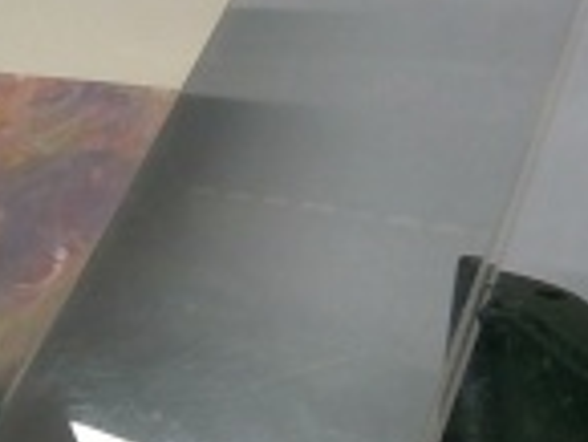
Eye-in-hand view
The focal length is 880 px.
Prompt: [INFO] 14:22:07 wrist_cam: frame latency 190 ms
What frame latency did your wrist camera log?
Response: 190 ms

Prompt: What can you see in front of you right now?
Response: I see a wide grey see-through or shiny panel, a multicoloured swirly surface on the left, a pale area at the top left, and a dark object at the lower right.

Prompt: depth of the point at pixel column 314, row 91
Response: 147 mm

Prompt: Kindly provide the distance between pixel column 342, row 42 and the point at pixel column 314, row 91.
Response: 13 mm

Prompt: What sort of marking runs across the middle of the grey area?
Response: A faint, pale dashed line

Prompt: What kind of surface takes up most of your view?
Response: A smooth, shiny grey surface

Prompt: How far is pixel column 346, row 176 from where the picture was taken?
Response: 130 mm

